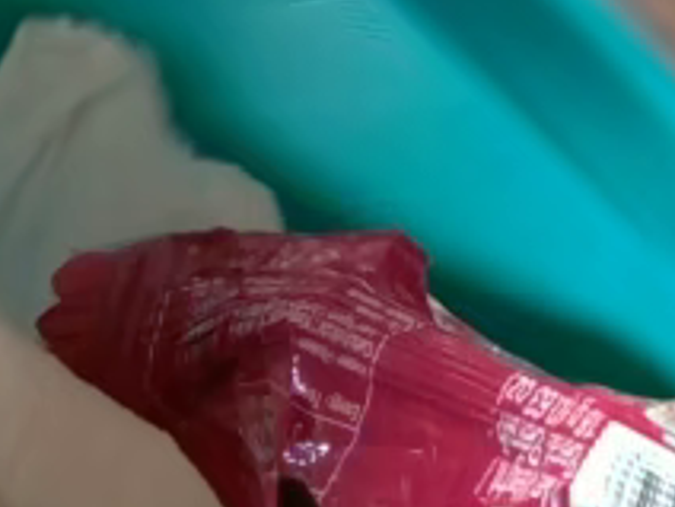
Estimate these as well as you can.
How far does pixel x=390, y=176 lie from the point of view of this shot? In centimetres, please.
14.2 cm
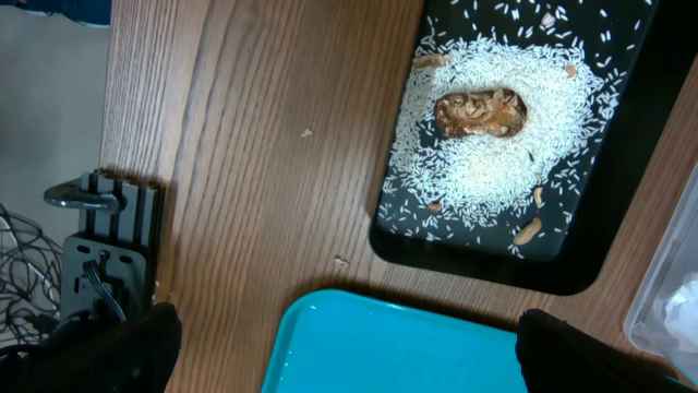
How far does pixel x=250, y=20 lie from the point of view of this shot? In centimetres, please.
26.6 cm
